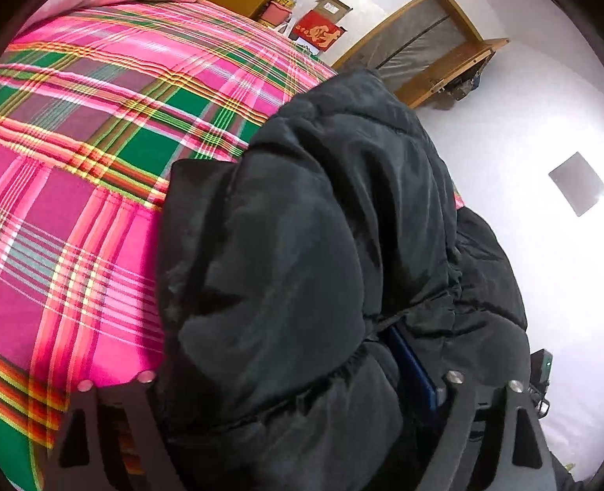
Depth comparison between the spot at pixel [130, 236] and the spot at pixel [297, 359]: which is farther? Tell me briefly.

The spot at pixel [130, 236] lies farther out.

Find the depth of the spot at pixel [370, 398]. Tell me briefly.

About 2.7 inches from the camera.

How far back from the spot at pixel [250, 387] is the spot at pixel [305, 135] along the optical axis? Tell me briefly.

The spot at pixel [305, 135] sits 1.2 inches further back.

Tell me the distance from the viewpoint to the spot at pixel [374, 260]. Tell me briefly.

I'd estimate 3.8 inches.

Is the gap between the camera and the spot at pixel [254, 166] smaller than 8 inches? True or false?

True

